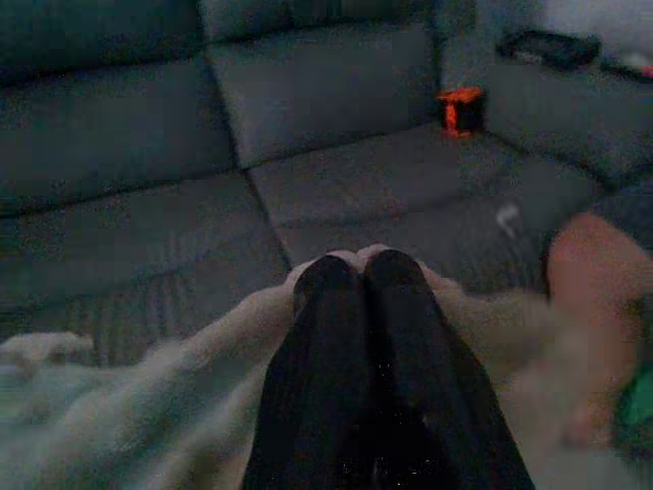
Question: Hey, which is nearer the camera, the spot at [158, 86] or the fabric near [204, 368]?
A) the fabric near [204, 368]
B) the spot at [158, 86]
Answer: A

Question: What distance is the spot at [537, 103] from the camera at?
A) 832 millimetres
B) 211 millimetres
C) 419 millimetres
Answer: A

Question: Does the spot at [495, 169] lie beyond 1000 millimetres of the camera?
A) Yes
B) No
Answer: B

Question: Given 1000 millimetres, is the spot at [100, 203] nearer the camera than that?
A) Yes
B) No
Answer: A

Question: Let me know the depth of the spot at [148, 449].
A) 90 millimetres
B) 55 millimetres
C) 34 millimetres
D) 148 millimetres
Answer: A

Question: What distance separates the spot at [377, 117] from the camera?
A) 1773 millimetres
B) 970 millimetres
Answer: B

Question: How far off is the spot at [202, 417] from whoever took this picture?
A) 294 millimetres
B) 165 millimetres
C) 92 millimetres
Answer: C

